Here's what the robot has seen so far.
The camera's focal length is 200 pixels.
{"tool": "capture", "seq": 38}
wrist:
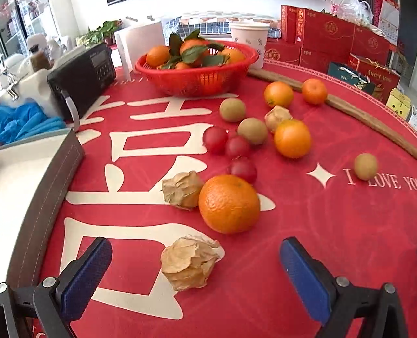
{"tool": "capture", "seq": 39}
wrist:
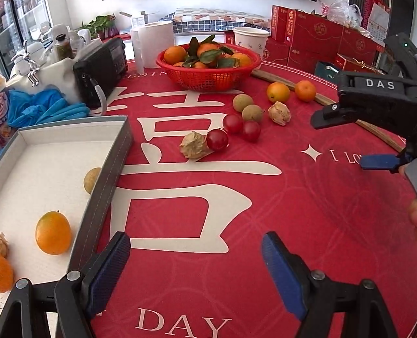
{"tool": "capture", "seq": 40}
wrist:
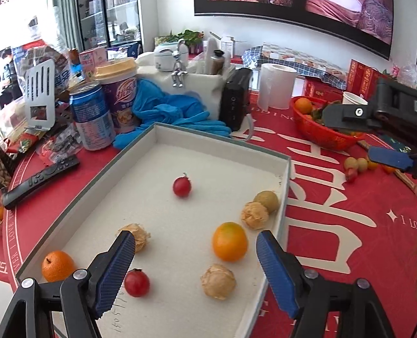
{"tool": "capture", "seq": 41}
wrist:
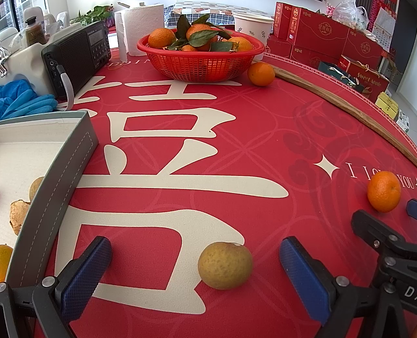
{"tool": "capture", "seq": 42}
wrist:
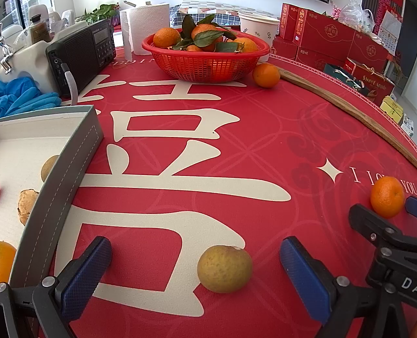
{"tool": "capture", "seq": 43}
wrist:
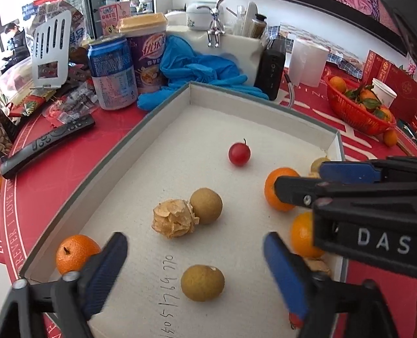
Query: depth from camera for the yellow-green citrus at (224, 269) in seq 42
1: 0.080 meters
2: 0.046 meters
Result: 1
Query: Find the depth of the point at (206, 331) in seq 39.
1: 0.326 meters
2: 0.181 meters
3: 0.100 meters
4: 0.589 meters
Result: 3
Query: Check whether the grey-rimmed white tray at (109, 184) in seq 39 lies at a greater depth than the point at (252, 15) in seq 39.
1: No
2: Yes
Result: 1
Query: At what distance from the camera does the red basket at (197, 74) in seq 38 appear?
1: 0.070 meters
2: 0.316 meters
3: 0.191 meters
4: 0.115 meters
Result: 3
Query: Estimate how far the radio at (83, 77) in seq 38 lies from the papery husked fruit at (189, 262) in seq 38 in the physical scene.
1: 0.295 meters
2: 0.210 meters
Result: 1
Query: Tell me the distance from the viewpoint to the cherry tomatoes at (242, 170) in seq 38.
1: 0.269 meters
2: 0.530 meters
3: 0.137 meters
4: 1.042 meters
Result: 3
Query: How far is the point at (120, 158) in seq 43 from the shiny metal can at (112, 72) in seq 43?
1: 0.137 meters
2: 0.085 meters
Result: 1
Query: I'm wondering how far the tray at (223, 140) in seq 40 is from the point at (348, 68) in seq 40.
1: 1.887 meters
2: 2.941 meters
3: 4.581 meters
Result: 1
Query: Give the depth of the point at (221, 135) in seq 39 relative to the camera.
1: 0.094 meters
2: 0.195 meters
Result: 2
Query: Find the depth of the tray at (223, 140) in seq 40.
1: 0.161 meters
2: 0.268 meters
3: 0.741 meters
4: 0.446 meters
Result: 2
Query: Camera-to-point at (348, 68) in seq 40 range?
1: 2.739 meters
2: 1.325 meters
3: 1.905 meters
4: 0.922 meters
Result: 2
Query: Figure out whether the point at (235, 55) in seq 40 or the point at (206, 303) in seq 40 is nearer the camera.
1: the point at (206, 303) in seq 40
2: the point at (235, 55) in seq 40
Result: 1
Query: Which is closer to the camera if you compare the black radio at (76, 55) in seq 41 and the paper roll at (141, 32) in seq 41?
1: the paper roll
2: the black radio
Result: 2
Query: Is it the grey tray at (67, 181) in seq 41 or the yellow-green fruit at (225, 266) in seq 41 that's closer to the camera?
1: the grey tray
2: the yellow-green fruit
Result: 2
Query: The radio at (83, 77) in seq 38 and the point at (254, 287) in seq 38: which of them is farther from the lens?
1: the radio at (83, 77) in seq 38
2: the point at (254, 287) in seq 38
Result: 1
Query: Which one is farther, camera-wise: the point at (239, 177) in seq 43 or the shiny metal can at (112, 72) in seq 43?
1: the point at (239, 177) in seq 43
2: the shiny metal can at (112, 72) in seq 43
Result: 2
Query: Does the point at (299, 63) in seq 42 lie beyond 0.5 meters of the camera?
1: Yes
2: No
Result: 2
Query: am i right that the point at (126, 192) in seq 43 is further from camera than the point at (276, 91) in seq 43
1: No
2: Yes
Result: 1
